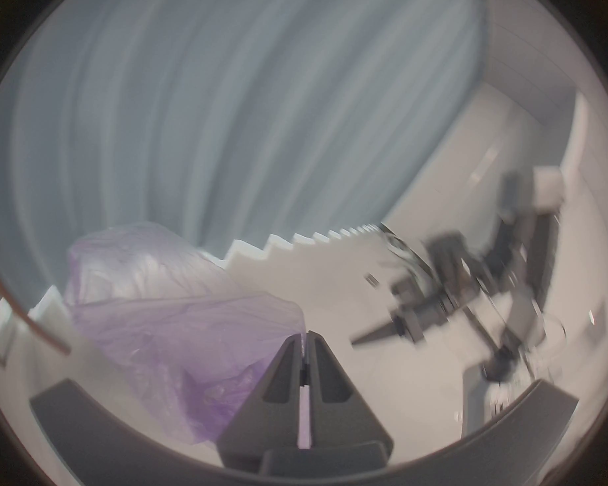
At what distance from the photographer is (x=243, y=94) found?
320 millimetres

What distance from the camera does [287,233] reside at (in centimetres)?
90.9

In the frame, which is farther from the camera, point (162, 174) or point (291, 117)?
point (291, 117)

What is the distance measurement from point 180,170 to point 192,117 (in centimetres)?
11.5

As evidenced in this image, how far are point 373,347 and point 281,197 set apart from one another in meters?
0.771

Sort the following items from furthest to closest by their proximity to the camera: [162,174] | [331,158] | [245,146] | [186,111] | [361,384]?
[331,158] > [361,384] > [245,146] > [162,174] > [186,111]

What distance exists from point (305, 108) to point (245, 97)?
21.0 centimetres

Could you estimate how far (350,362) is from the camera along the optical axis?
57.2 cm

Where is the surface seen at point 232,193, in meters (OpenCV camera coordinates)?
(-0.204, -0.143, 0.460)

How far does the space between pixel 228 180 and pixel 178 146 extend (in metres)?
0.171

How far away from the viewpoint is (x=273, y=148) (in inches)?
20.49

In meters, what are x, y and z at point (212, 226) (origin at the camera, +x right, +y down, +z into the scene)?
(-0.297, -0.054, 0.513)

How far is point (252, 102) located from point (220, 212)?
31.9cm

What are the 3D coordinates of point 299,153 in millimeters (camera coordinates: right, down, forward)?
(-16, -306, 545)

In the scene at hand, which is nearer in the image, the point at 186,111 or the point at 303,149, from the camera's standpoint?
the point at 186,111

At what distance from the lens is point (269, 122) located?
0.366m

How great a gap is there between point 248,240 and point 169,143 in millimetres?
499

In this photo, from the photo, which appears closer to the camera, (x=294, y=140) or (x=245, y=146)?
(x=245, y=146)

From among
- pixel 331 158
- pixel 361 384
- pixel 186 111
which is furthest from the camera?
pixel 331 158

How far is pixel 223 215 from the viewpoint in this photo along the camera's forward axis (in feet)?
1.625

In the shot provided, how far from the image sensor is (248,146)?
39.5 centimetres

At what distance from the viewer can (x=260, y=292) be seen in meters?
0.655

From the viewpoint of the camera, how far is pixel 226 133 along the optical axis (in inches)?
14.54
